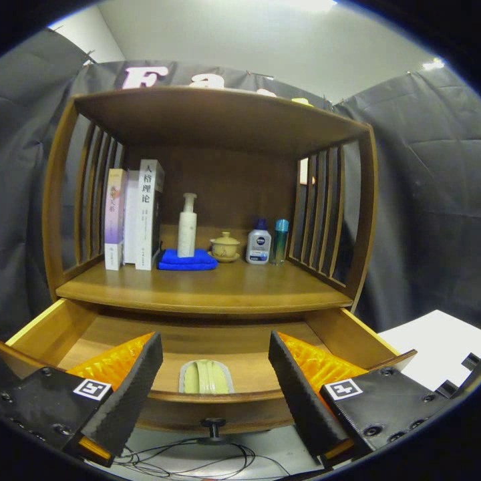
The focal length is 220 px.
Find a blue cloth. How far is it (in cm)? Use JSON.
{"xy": [202, 262], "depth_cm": 49.8}
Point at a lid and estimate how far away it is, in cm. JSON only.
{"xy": [225, 239], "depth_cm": 57.5}
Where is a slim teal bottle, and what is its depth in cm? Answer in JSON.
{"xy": [282, 226], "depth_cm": 56.3}
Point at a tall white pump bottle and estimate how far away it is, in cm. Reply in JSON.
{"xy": [186, 232], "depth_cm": 53.1}
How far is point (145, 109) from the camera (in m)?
0.314
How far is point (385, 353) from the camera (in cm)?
21.5
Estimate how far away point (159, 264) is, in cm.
47.1
